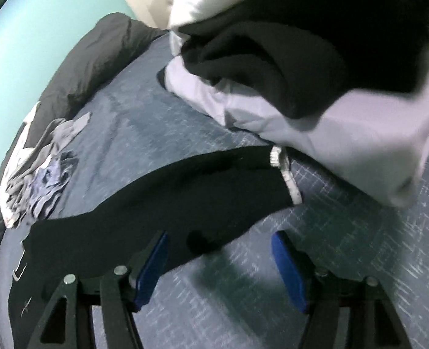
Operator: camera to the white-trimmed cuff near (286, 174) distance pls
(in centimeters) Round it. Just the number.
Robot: 16
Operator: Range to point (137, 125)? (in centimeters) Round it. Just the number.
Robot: 34
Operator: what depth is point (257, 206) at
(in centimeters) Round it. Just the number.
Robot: 16
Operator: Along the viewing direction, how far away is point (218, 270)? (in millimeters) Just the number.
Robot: 142
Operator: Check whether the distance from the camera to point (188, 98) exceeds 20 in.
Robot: No.
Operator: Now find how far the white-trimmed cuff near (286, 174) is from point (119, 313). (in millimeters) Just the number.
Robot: 157
